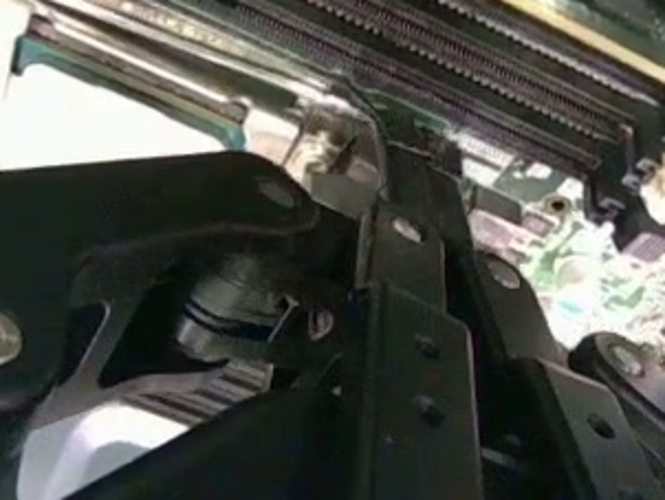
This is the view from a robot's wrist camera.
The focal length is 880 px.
**Question:** What's the camera-distance offset of the point at (69, 62) beyond the point at (329, 428)? Say it as you would aloud.
**Answer:** Seven centimetres.

**Question:** Estimate the real-world distance between the point at (364, 340) and the point at (69, 62). Say it as you would aloud.
**Answer:** Nine centimetres.

**Question:** Which is further off, the point at (472, 100) or the point at (95, 276)?
**Answer:** The point at (472, 100).

**Question:** Less than 5 centimetres between the lens and the point at (430, 331)?
**Answer:** No.

**Question:** Depth of the point at (542, 485) from the viewer? Say it as you would aloud.
**Answer:** Nine centimetres.

**Question:** What is the direct line distance between the point at (95, 276) and the point at (329, 428)? Say it as you would aloud.
**Answer:** Three centimetres.

**Question:** How far away does the point at (364, 340) sit from the point where this was shot? Say it as you would aloud.
**Answer:** Nine centimetres.

